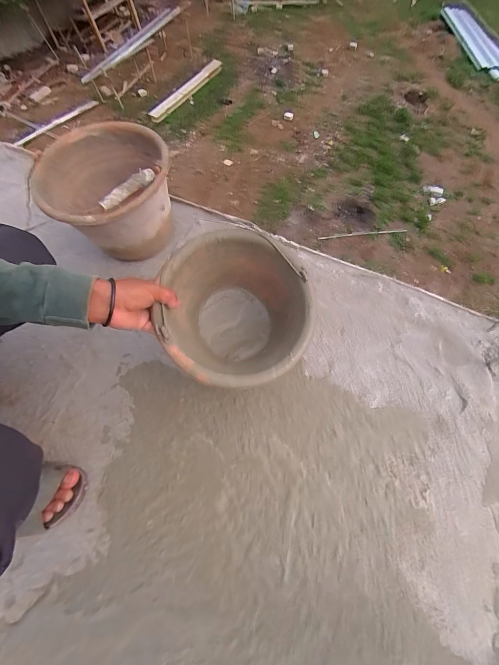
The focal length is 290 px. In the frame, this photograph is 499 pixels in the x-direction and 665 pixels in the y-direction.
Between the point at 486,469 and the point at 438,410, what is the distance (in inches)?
4.63

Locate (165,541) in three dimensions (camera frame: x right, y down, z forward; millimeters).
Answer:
(-133, 344, 496)

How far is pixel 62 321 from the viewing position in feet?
1.259

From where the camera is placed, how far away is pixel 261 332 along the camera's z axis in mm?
592

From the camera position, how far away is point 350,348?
605 millimetres

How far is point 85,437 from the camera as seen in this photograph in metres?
0.586

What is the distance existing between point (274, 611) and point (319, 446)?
0.245 metres

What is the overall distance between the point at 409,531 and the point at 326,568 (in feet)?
0.484

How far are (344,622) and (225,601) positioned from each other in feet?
0.593

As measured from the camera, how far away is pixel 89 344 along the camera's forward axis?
2.208 ft

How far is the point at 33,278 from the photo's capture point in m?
0.360

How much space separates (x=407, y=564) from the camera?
443 millimetres

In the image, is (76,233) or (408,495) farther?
(76,233)

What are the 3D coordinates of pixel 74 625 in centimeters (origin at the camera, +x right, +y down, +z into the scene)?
(-25.9, 43.8, 46.3)

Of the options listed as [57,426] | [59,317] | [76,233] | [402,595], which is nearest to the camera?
[59,317]

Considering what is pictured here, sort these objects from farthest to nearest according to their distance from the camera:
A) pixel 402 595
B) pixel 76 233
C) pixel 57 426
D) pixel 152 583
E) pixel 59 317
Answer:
pixel 76 233
pixel 57 426
pixel 152 583
pixel 402 595
pixel 59 317

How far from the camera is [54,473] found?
1.744 feet

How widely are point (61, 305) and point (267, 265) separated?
31.5cm

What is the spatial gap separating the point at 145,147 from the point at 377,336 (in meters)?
0.675

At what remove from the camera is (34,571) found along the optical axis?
0.499 m

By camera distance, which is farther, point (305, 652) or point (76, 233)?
point (76, 233)

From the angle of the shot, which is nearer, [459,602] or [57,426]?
[459,602]

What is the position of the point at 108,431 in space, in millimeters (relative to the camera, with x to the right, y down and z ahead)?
(-265, 188, 583)
